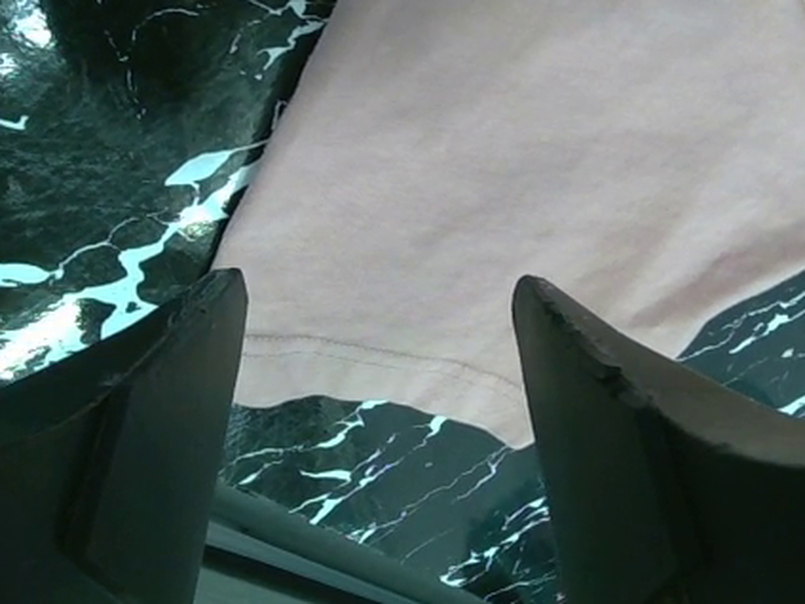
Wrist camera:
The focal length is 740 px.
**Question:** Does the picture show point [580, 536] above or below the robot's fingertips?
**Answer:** Below.

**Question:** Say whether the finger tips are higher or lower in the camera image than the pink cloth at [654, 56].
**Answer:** Lower.

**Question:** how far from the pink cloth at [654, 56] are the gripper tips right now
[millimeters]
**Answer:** About 93 mm.

